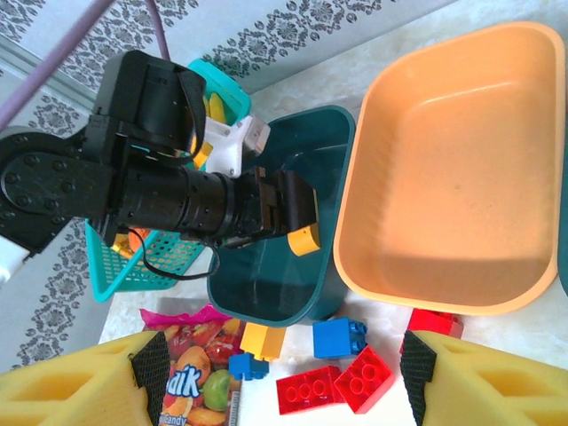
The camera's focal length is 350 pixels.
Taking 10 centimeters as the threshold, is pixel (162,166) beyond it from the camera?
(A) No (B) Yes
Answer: B
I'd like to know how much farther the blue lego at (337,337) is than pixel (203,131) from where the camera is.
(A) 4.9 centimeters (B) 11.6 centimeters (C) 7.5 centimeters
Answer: A
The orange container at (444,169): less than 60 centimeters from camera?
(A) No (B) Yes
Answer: B
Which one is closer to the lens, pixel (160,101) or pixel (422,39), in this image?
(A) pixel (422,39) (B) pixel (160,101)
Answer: B
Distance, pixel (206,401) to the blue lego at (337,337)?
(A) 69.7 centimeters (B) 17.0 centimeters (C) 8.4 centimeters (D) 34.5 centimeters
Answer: B
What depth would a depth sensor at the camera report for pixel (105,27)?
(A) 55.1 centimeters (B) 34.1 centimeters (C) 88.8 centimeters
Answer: A
